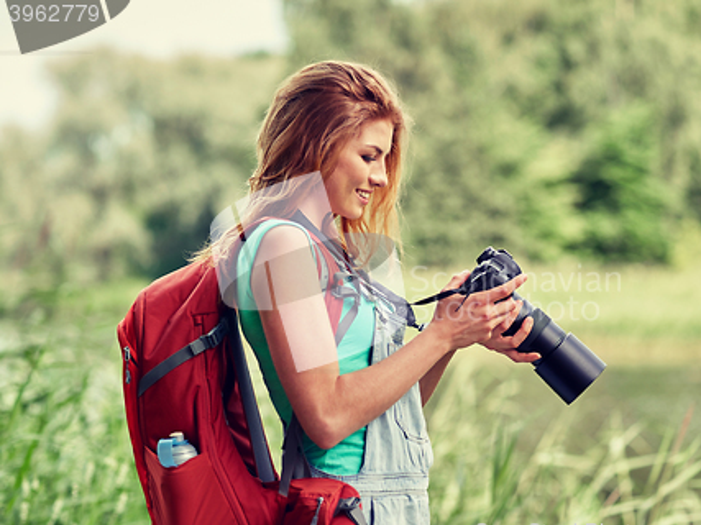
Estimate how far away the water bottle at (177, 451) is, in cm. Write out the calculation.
Endpoints: (159, 462), (192, 445)
Real span: about 5.5 cm
Apparent span = sqrt((192 - 159)^2 + (462 - 445)^2) = 37 px
Focal length: about 3820 px
Distance = focal length * real span / apparent span = 3820 * 5.5 / 37 = 567.8 cm
